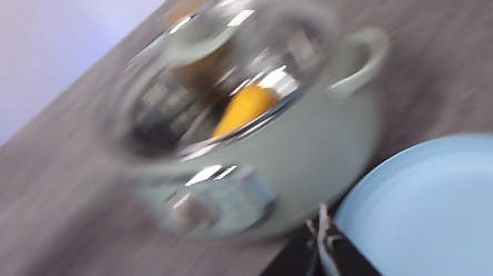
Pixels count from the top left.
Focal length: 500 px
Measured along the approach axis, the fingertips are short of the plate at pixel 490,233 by two hundred twelve millimetres.
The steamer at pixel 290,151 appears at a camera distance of three hundred eighty-six millimetres.
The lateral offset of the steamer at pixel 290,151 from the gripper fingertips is twenty-two millimetres left.
